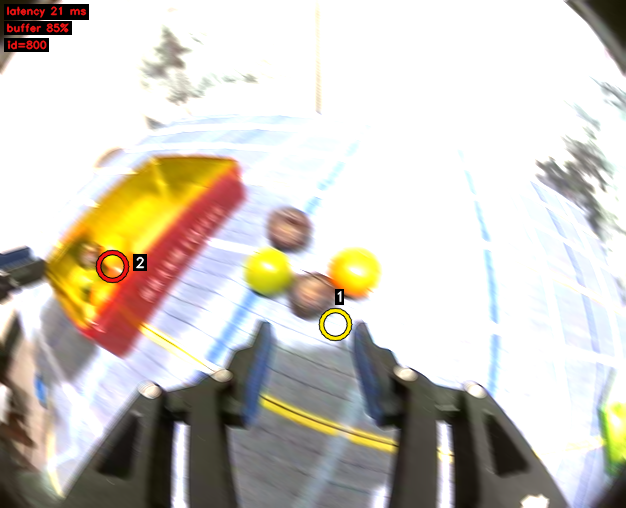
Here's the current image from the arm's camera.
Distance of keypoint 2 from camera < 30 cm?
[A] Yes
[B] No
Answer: A
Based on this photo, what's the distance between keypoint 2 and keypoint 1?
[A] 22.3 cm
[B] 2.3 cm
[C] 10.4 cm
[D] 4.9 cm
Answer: A
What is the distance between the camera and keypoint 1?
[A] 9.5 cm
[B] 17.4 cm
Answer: B
